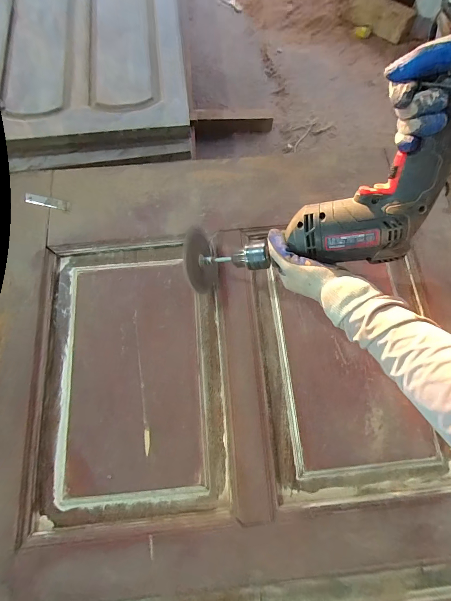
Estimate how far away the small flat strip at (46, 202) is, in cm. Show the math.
Endpoints: (24, 197), (69, 207)
Physical span ≈ 8.7 cm
Span in pixels = √((69 - 24)² + (207 - 197)²) = 46 px
Focal length ≈ 300 px
Distance from the camera = focal length · physical span / span in pixels = 300 · 8.7 / 46 = 56.7 cm
